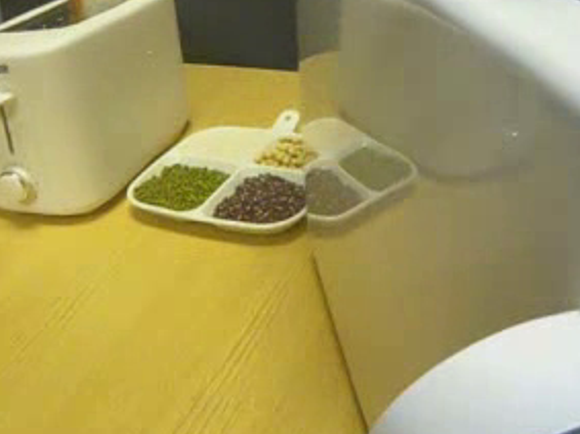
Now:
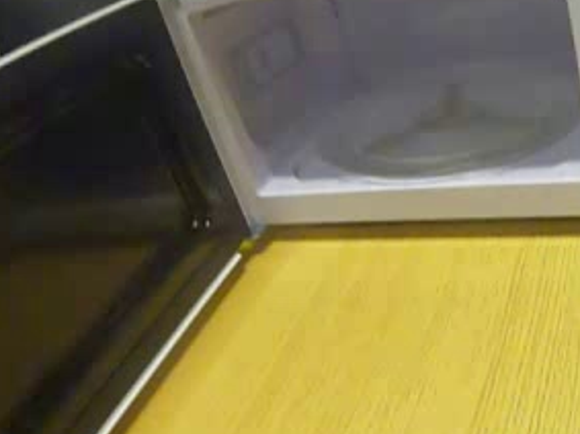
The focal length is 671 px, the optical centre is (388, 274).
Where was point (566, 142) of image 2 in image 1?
out of view
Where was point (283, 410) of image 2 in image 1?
out of view
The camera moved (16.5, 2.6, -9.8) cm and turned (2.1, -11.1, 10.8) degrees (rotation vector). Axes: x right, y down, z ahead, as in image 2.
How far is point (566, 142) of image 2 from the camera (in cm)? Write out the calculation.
Same point in image 1: out of view, so can't triangulate
Depth ≈ 45.0 cm
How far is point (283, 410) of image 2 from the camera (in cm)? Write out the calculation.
Same point in image 1: out of view, so can't triangulate
Depth ≈ 36.9 cm
